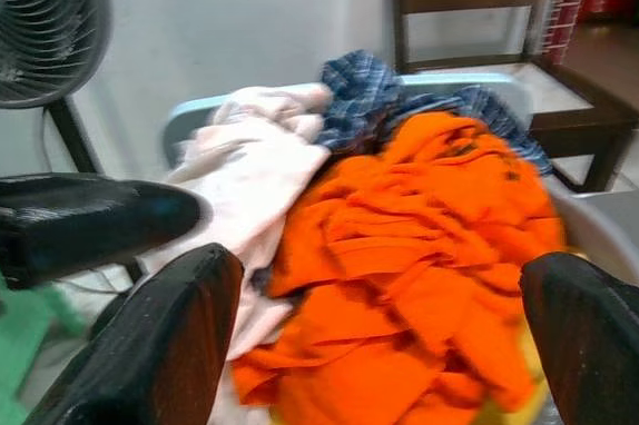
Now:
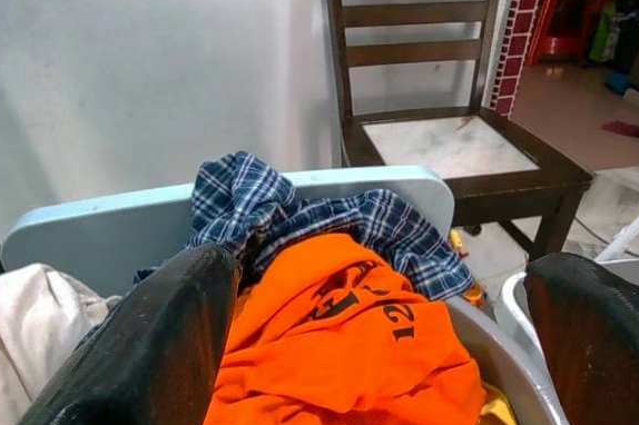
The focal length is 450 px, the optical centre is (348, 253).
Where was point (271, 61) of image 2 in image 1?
[332, 8]
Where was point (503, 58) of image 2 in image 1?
[558, 5]
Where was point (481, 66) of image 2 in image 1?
[536, 13]
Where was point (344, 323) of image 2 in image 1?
[470, 161]
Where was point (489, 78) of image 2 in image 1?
[543, 26]
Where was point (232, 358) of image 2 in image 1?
[397, 168]
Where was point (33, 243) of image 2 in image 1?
[186, 126]
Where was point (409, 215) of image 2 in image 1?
[500, 109]
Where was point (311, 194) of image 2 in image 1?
[413, 91]
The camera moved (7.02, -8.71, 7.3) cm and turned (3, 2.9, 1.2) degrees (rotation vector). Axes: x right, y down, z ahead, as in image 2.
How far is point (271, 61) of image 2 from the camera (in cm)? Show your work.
Match in image 1: (332, 8)
Lens distortion: small
With the camera's turn undone = (332, 8) rotated by (-3, -2.9, -1.2) degrees = (305, 38)
Shift in x = 305 − 271 = 34 px
Pixels from centre = 305 − 348 = -43 px
Depth = (focal length × move right − pixels from centre × move ahead) ÷ shift = (450 × 7.02 − (-43) × 7.3) ÷ 34 = (3159 − (-313.9)) ÷ 34 = 3472.9 ÷ 34 = 102.1 cm
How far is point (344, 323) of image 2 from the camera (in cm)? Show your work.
Match in image 1: (470, 161)
Lens distortion: small
With the camera's turn undone = (470, 161) rotated by (-3, -2.9, -1.2) degrees = (443, 184)
Shift in y = 184 − 323 = -139 px
Pixels from centre = 184 − 253 = -69 px
Depth = (focal length × move down − pixels from centre × move ahead) ÷ shift = (450 × (-8.71) − (-69) × 7.3) ÷ (-139) = (-3919.5 − (-503.7)) ÷ (-139) = -3415.8 ÷ (-139) = 24.6 cm
